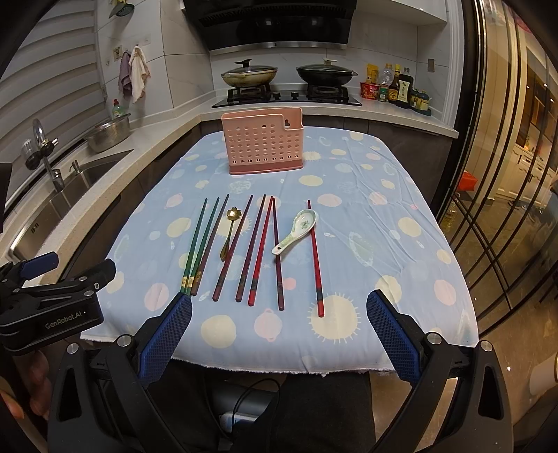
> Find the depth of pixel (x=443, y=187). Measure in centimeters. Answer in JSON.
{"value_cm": 102.3}
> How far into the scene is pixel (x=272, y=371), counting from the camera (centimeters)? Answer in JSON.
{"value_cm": 24.3}
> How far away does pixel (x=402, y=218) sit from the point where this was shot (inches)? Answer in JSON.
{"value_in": 15.2}
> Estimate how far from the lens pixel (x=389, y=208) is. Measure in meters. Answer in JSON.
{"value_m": 0.408}
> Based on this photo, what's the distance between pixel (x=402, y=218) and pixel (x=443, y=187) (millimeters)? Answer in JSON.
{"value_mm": 1013}
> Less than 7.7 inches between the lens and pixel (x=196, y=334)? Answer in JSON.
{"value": false}
